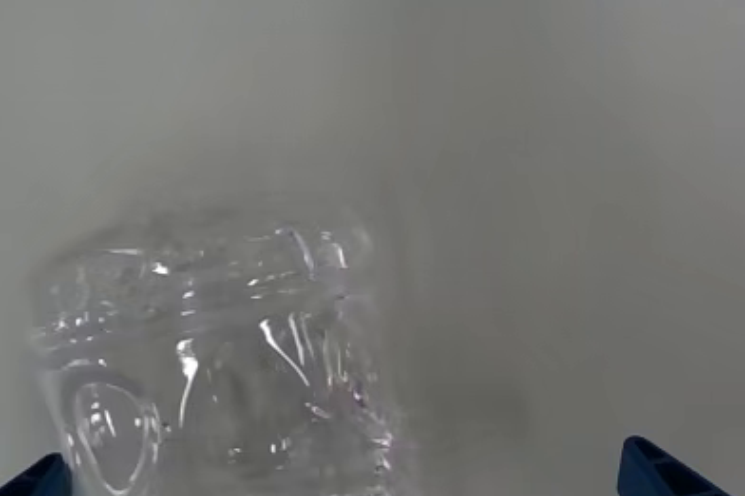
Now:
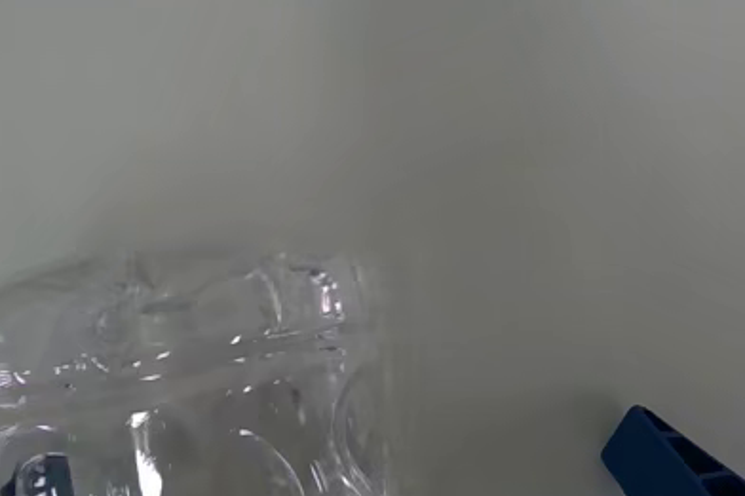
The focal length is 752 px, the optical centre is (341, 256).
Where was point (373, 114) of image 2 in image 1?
[442, 91]
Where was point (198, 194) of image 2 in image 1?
[284, 156]
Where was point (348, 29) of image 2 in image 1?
[422, 14]
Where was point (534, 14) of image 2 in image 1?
[589, 6]
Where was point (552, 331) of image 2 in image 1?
[593, 286]
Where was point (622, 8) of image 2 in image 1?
[667, 3]
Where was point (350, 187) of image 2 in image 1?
[420, 154]
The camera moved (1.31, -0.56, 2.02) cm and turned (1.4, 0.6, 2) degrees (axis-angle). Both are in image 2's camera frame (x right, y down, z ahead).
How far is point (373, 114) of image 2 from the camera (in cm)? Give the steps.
In image 1: (442, 91)
Lens distortion: small
Without the rotation = (442, 91) rotated by (-1.4, -0.6, -2) degrees = (428, 107)
Shift in x = 428 - 373 = 55 px
Pixels from centre = 428 - 341 = 87 px
Depth = (focal length × move right - pixels from centre × move ahead) / shift = (752 × 1.31 - 87 × 2.02) / 55 = (985.12 - 175.74) / 55 = 809.38 / 55 = 14.7 cm
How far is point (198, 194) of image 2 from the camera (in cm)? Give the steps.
In image 1: (284, 156)
Lens distortion: small
Without the rotation = (284, 156) rotated by (-1.4, -0.6, -2) degrees = (273, 177)
Shift in x = 273 - 198 = 75 px
Pixels from centre = 273 - 341 = -68 px
Depth = (focal length × move right - pixels from centre × move ahead) / shift = (752 × 1.31 - (-68) × 2.02) / 75 = (985.12 - (-137.36)) / 75 = 1122.48 / 75 = 15.0 cm
